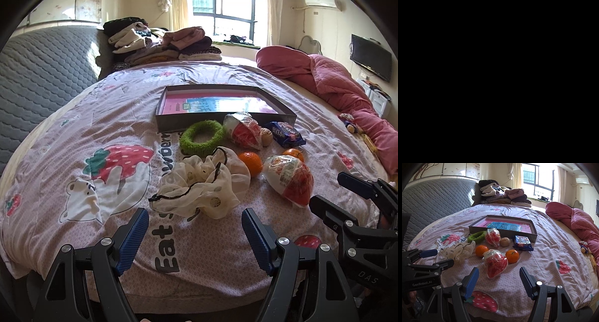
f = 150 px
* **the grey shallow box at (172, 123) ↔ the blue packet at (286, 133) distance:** 0.205 metres
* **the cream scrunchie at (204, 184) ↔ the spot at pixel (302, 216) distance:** 0.130 metres
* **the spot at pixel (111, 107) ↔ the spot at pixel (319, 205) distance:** 0.496 metres
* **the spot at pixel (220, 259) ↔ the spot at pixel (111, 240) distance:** 0.106 metres
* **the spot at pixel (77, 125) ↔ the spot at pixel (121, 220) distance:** 0.329 metres
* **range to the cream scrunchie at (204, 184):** 0.123 metres
